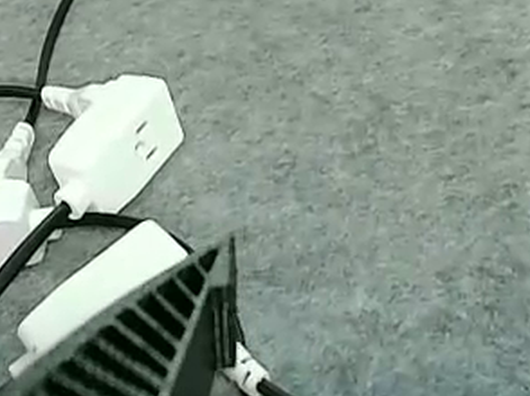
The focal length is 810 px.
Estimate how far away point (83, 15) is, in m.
0.379
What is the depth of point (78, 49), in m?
0.361
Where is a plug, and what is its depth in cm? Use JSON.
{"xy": [121, 139], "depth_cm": 27.0}
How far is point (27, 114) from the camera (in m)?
0.323
